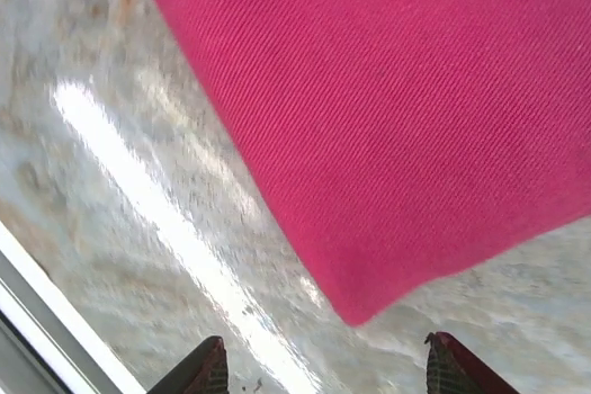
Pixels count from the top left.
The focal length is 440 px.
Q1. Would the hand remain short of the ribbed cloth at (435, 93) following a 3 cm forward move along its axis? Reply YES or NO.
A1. YES

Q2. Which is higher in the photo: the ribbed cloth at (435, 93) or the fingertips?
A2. In the photo, the ribbed cloth at (435, 93) appears higher than the fingertips.

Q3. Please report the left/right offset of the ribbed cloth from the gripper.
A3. 3.3 cm to the right, more or less.

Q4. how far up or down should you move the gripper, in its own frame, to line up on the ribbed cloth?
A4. Jog 4.2 cm up.

